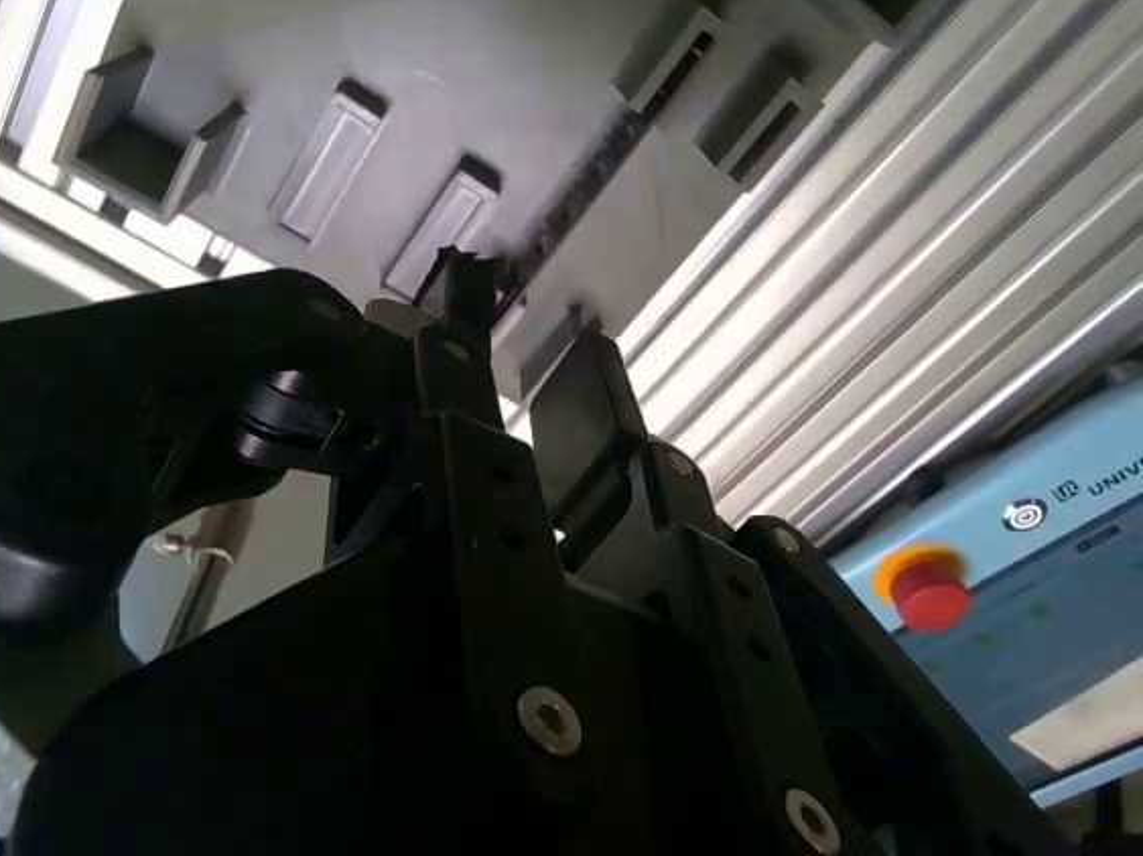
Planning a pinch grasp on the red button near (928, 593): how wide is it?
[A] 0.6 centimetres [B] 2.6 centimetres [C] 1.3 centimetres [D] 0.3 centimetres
B
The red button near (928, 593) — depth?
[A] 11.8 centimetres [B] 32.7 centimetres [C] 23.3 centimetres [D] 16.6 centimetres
B
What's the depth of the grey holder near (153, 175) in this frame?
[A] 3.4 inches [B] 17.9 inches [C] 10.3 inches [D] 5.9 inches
C
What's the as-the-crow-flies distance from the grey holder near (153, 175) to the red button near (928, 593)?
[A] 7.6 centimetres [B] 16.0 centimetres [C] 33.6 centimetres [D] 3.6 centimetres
C
